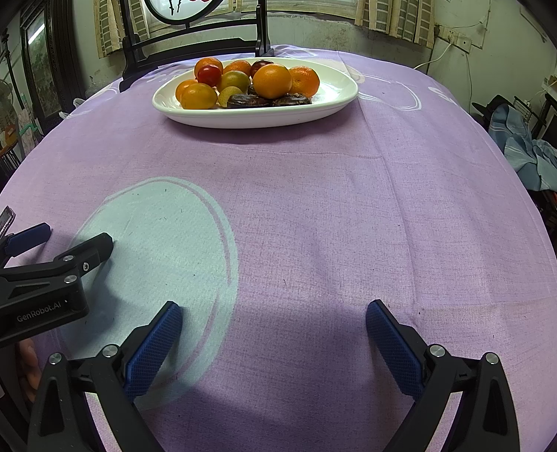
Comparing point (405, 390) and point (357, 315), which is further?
point (357, 315)

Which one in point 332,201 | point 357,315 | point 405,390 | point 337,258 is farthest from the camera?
point 332,201

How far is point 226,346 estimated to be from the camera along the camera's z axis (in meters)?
0.099

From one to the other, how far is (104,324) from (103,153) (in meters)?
0.212

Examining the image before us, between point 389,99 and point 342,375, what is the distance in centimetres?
34.4

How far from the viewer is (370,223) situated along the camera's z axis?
144 mm

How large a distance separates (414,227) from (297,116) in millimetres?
130

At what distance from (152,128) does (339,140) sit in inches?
8.47

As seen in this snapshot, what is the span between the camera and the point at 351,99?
0.197m

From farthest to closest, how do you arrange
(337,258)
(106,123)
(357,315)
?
(106,123) > (337,258) > (357,315)

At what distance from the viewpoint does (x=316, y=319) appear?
10.7 centimetres

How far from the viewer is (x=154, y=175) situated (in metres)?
0.174

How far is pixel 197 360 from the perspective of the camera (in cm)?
9.4

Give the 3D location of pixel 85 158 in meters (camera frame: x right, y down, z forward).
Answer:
(-0.248, -0.093, 0.206)

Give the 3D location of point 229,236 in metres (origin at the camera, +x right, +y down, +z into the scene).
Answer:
(-0.030, 0.006, 0.137)

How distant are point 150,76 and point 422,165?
607mm

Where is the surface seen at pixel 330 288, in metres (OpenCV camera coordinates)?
(0.028, 0.033, 0.118)

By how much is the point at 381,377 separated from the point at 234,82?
298 mm

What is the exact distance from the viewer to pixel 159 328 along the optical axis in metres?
0.081

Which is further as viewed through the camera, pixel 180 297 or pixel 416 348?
pixel 180 297

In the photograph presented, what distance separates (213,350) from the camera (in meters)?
0.097

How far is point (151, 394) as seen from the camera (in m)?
0.079

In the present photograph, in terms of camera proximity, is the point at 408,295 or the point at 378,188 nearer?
the point at 408,295
